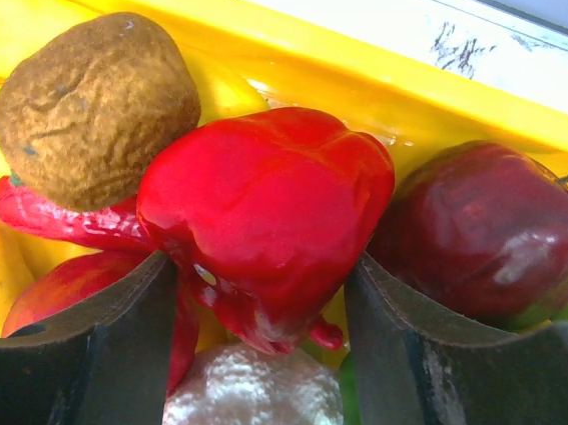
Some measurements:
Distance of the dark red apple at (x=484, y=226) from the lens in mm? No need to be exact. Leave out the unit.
125
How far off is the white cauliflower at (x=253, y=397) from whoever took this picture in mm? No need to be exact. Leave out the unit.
144
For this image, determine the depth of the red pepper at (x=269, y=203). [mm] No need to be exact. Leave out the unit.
103
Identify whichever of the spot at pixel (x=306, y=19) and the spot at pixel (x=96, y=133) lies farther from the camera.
spot at pixel (x=306, y=19)
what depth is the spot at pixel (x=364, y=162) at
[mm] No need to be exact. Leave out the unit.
122
